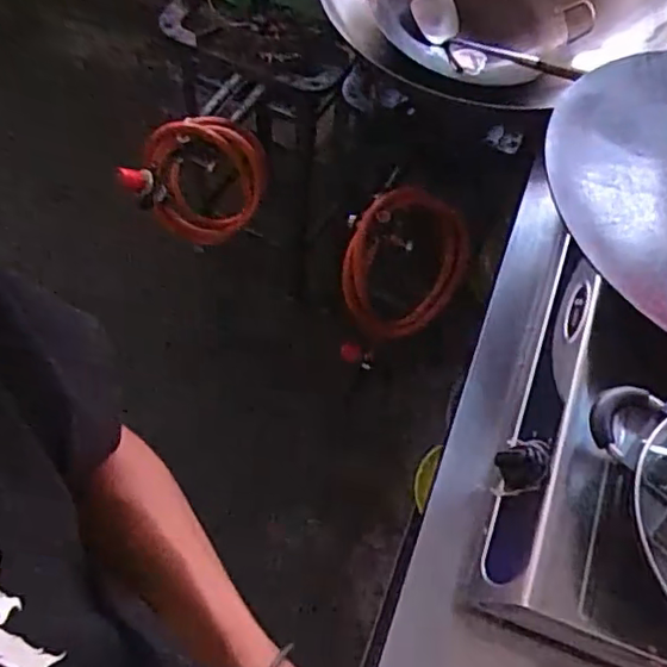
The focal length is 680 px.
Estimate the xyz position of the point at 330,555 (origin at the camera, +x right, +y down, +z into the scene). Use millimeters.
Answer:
(-7, 495, 1517)

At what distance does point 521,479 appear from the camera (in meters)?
0.717

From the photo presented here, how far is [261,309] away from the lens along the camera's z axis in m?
1.647

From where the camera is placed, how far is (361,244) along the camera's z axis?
1.226m

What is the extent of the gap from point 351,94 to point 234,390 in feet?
2.364

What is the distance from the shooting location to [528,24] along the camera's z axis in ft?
4.335

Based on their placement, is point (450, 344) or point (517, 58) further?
point (450, 344)

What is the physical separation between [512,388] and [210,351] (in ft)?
2.967

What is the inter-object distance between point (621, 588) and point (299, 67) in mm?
1086

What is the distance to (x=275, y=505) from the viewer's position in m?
1.564

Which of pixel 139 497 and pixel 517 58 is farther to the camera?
pixel 517 58

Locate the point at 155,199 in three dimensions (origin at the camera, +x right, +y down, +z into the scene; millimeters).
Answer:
(-344, -259, 1315)

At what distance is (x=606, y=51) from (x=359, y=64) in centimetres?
44.5

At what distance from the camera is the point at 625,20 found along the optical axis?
118.5 cm

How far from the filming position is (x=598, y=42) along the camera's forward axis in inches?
47.66

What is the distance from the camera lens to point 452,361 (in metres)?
1.491

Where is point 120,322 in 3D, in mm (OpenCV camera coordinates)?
(-510, -27, 1631)

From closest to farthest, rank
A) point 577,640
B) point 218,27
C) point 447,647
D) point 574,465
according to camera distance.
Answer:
point 577,640 → point 574,465 → point 447,647 → point 218,27

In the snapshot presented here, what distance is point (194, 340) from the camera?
1.638 metres

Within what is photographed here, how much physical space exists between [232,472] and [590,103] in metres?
1.084

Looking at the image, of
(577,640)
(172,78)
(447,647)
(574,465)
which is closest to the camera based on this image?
(577,640)

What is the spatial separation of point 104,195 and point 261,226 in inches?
19.85

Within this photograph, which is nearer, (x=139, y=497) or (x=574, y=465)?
(x=139, y=497)
